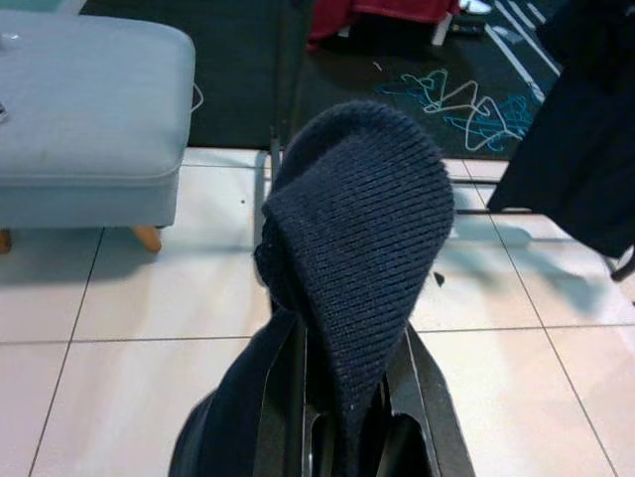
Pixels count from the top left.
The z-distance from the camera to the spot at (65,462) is 28.9 inches.
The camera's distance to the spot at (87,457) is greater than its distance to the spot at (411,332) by 26.1 inches.
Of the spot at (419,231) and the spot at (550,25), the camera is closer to the spot at (419,231).
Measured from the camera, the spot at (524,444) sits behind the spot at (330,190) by 30.4 inches.
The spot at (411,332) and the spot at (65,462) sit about 35.5 inches from each other.
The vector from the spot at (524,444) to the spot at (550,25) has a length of 34.4 inches.
